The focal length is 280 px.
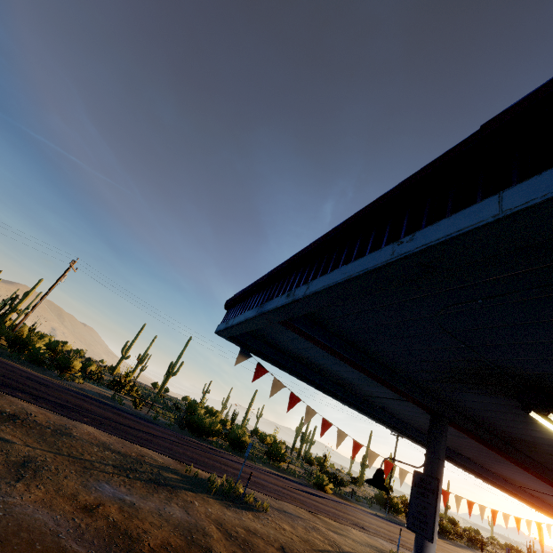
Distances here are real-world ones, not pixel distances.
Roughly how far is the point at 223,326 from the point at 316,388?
2773mm

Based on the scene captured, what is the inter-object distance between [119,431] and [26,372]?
350 inches

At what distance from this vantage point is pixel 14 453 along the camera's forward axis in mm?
6522

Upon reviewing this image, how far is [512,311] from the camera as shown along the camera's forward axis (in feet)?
7.83

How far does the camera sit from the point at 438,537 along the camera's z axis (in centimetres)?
2976

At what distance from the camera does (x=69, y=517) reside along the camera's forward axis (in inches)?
207

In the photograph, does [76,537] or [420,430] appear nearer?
[76,537]

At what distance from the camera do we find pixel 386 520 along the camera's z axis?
2369cm

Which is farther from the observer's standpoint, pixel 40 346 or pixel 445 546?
pixel 445 546

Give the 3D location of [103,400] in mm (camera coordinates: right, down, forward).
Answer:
(-11772, 8469, 19320)

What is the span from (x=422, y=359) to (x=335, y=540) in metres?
11.7

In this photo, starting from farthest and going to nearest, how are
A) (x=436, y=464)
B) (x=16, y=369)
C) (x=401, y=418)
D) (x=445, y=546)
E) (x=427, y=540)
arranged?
(x=445, y=546)
(x=16, y=369)
(x=401, y=418)
(x=436, y=464)
(x=427, y=540)

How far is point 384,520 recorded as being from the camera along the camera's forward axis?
2314 cm

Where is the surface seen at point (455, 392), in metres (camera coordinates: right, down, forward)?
(2.73, 1.77, 4.35)

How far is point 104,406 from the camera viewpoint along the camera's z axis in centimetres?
1669

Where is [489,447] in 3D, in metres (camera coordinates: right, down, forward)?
(4.05, 3.26, 5.44)

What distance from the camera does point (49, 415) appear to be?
10273mm

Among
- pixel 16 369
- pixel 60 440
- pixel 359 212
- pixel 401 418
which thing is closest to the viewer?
pixel 359 212

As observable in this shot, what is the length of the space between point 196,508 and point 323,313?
8.06 metres

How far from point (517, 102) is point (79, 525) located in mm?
8222

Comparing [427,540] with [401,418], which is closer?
[427,540]

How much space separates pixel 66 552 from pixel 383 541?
16.8 metres

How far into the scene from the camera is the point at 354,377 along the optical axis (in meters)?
5.81
